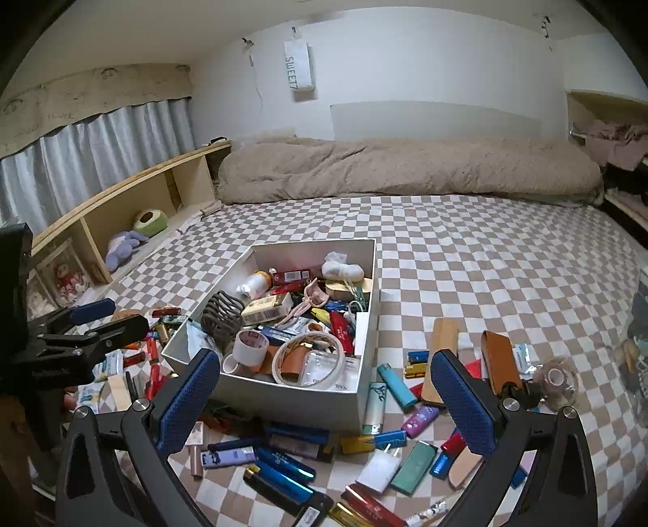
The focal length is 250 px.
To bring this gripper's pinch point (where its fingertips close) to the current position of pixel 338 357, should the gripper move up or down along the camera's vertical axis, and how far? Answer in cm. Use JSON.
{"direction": "down", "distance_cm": 5.2}

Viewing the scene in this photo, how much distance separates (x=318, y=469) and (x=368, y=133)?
4.311 ft

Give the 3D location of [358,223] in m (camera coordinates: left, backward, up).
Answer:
(-0.101, -0.770, 0.173)

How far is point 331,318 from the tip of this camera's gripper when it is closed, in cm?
24.6

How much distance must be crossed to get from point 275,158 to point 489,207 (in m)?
0.922

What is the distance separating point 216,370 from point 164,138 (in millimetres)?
1494

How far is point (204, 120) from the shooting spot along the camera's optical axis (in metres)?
1.186

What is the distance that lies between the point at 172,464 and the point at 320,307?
0.350 m

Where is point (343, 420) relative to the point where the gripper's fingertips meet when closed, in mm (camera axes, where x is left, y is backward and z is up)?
(-17, -114, -119)

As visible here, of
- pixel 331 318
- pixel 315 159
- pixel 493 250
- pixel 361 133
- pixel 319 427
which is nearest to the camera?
pixel 319 427

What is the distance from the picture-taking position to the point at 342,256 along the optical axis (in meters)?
0.449

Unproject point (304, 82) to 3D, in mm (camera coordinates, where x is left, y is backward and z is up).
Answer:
(105, -920, 937)

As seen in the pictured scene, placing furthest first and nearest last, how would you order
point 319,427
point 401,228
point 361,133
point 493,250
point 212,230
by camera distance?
point 361,133 → point 212,230 → point 401,228 → point 493,250 → point 319,427

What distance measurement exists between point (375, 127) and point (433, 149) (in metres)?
0.357

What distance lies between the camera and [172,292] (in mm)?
585

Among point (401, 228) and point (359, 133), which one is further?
point (359, 133)

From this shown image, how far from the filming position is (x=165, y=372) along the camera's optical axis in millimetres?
374

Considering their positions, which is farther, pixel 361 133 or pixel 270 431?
pixel 361 133

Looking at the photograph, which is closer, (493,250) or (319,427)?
(319,427)

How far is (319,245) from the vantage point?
0.477 metres

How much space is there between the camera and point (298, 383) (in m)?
0.270

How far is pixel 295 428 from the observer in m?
0.278

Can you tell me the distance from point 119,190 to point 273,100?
3.018 ft

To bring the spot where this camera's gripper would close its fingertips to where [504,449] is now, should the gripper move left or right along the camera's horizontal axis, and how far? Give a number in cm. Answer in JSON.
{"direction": "right", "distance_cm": 4.9}

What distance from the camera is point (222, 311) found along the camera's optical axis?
0.354 metres

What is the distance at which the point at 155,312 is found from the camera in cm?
49.6

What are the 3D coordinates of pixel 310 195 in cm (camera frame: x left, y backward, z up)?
(6.9, -103.6, 36.1)
